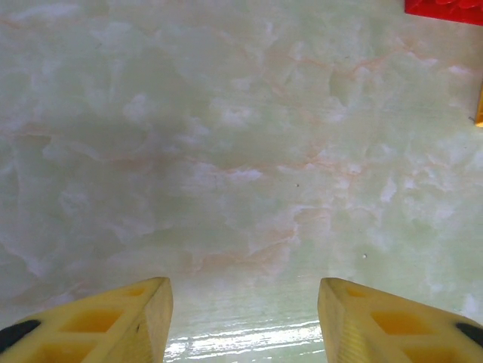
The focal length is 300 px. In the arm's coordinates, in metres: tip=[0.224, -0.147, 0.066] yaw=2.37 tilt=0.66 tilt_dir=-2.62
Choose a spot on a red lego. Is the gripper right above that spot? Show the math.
Red lego: pixel (465, 14)
Where the gripper would land: (222, 254)
Error right in the picture ≈ 0.146 m
Error up in the picture ≈ 0.144 m
Picture right, in the arm's axes = (cos(yaw), sin(yaw)) = (cos(2.37), sin(2.37)) = (-0.717, 0.697)
Picture up, in the arm's axes = (-sin(yaw), cos(yaw)) = (-0.697, -0.717)
Move = error right · picture right + error up · picture up = 0.146 · (-0.717, 0.697) + 0.144 · (-0.697, -0.717) = (-0.205, -0.001) m
Goal = tip + move = (0.224, -0.147) + (-0.205, -0.001) = (0.019, -0.148) m
Distance to move = √((-0.205)² + (-0.001)²) = 0.205 m
Lined up (within 0.02 m)? 0.205 ≥ 0.02, so no
